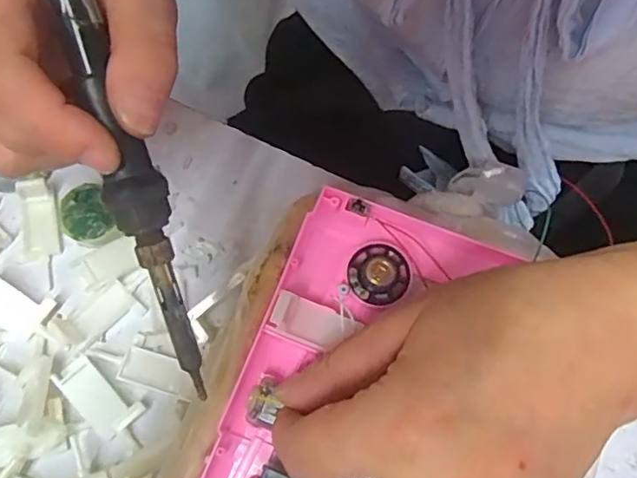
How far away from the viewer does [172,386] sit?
276 mm

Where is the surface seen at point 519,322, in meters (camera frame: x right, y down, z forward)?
(0.061, 0.026, 0.177)

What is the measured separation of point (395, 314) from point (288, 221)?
8.7 cm

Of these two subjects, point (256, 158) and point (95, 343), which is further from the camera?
point (256, 158)

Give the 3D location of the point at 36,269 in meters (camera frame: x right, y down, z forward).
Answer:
(-0.150, 0.016, 0.294)

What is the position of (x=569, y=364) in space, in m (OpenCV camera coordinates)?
(0.076, 0.038, 0.177)

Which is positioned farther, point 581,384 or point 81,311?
point 81,311

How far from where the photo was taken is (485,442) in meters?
0.17

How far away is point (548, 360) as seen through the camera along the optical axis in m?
0.17

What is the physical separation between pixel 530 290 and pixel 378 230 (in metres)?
0.09

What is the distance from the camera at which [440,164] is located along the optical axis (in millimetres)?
392

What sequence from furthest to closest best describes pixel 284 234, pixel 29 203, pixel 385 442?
pixel 29 203 > pixel 284 234 > pixel 385 442

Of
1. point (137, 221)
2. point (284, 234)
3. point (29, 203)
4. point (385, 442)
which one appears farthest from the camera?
point (29, 203)

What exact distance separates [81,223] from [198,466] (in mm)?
138

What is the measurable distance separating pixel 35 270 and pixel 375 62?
24.0 centimetres

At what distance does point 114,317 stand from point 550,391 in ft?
0.69

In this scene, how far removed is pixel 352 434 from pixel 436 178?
252 millimetres

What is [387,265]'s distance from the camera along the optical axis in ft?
0.83

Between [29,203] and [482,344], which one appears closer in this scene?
[482,344]

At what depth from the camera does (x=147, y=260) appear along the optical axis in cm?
19.4

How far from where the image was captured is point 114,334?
286 mm

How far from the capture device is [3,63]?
157mm

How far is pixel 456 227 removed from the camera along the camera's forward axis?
27.2cm
